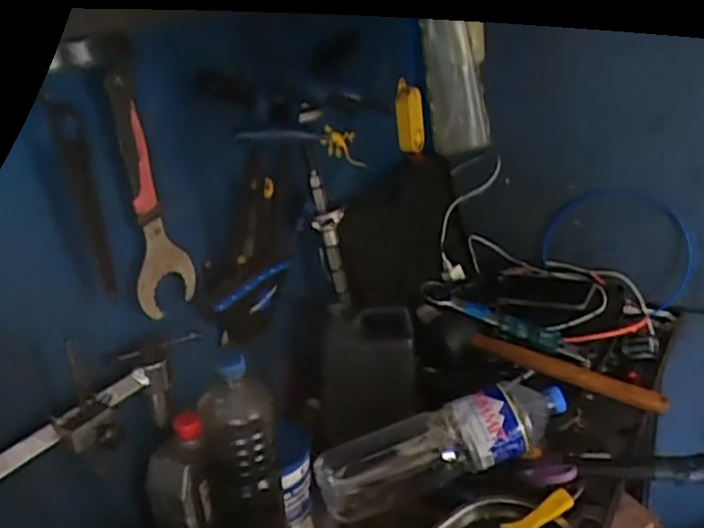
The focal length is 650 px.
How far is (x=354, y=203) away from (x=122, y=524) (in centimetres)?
54.2

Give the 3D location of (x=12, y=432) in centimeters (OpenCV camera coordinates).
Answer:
(-31.7, 15.7, 60.6)

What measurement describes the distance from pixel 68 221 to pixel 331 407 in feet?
1.54

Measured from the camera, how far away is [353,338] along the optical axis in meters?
0.87

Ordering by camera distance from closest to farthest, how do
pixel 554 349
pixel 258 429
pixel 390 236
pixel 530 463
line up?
pixel 258 429 → pixel 530 463 → pixel 554 349 → pixel 390 236

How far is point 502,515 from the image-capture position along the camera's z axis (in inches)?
29.15

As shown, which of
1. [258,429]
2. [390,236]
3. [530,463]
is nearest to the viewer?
[258,429]

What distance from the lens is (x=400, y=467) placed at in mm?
762

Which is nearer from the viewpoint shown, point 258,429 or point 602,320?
point 258,429

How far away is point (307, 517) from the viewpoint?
0.79 m

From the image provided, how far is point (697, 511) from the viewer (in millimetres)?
1130

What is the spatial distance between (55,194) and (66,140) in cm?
4.8

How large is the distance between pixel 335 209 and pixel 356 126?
7.68 inches

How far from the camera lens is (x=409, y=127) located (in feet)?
3.57

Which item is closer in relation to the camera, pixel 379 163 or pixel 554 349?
pixel 554 349

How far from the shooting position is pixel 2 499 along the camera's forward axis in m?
0.62

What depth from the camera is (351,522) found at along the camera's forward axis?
769 mm

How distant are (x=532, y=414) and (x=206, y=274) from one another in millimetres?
415

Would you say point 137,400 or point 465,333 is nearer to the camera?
point 137,400

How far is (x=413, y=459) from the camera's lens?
0.76m

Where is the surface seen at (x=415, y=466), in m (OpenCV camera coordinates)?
(0.074, 0.236, 0.757)

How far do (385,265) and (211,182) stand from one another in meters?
0.39

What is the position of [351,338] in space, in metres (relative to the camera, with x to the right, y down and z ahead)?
(-0.001, 0.099, 0.869)
